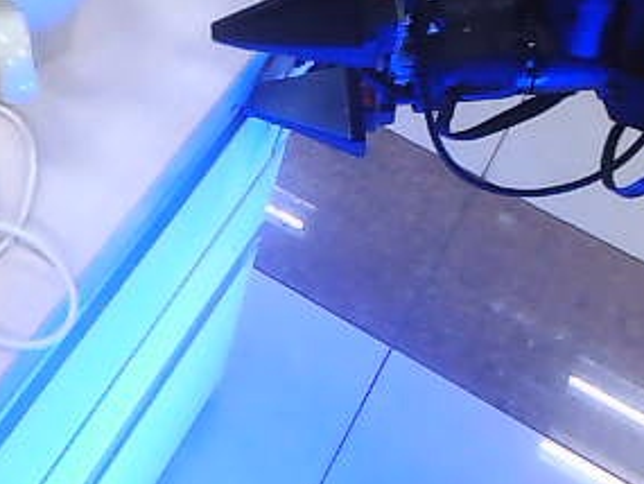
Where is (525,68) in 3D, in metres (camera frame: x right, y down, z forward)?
(0.100, -0.086, 0.511)

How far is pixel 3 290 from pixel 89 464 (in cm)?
28.9

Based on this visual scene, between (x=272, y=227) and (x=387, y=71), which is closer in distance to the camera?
(x=387, y=71)

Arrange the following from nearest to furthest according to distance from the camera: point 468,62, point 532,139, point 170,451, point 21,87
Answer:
point 21,87 → point 468,62 → point 170,451 → point 532,139

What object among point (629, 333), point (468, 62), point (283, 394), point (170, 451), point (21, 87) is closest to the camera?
point (21, 87)

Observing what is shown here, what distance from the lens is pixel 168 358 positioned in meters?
0.782

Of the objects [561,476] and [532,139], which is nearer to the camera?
[561,476]

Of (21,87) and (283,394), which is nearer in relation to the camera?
(21,87)

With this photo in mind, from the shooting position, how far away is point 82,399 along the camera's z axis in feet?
1.909

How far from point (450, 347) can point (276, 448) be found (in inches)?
10.27

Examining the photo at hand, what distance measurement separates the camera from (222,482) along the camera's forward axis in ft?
3.887

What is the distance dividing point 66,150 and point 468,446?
2.869 feet

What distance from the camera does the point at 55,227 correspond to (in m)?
0.470

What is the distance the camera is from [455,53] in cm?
50.9

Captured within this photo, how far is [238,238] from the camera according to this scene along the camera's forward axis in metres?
0.790

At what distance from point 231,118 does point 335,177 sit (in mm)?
872

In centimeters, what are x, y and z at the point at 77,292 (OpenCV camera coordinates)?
(-11.0, 2.3, 45.9)

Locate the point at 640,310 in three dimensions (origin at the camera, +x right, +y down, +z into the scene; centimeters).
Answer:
(41.2, 8.6, 140.5)

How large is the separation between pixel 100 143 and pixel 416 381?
85.5 centimetres

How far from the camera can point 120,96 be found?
1.679 ft

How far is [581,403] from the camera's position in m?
1.320

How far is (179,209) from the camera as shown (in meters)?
0.545

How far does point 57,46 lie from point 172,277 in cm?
17.8
